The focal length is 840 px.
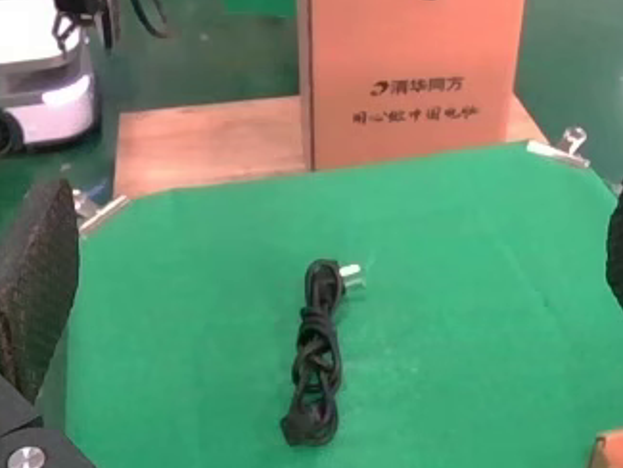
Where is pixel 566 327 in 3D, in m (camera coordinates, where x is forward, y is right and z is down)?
(0.808, 0.242, 0.087)

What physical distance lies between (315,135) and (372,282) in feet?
2.831

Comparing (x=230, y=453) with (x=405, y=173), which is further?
(x=405, y=173)

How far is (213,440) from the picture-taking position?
0.715 m

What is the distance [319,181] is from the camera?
99.0cm

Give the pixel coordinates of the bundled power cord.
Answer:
(315, 351)

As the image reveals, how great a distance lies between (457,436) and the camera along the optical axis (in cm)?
71.2

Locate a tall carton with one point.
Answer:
(416, 10)

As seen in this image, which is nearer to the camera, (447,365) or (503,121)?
(447,365)

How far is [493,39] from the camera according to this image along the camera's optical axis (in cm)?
158.4

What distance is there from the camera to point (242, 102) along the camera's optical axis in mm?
2309

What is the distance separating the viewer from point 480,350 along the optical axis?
2.579ft

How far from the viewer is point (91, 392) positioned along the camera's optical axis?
29.83 inches

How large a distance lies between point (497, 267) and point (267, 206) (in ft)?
0.868

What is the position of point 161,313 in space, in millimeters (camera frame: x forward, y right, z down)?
(829, -147, 77)

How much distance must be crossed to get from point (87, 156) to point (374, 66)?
0.941m

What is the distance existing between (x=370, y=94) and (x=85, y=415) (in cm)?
104.5

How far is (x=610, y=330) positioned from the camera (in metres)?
0.800
